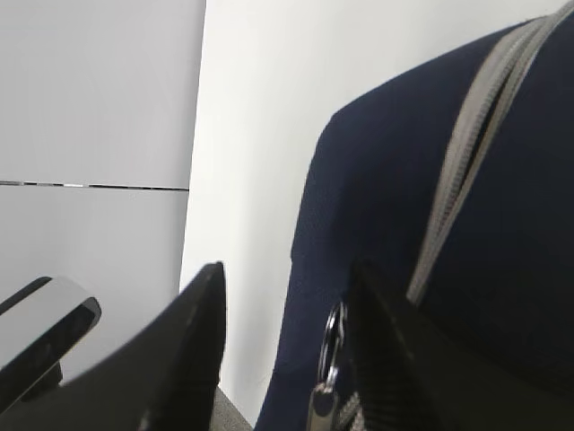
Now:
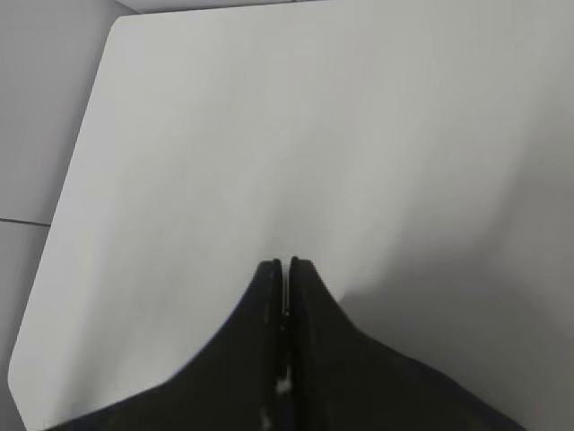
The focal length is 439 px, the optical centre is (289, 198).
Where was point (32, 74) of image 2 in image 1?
[151, 47]
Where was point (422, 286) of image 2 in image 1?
out of view
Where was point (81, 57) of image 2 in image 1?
[187, 23]
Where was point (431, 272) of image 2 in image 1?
out of view
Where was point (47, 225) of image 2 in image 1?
[187, 190]
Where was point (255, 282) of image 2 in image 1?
on the gripper
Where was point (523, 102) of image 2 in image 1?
out of view
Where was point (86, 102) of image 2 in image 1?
[199, 67]
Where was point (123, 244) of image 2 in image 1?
[266, 176]
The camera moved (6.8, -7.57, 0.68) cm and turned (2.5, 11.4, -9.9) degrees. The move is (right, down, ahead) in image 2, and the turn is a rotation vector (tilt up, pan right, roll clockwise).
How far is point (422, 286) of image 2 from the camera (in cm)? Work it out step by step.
In image 1: out of view, so can't triangulate
Depth ≈ 27.3 cm
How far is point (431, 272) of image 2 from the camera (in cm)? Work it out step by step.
In image 1: out of view, so can't triangulate
Depth ≈ 27.1 cm
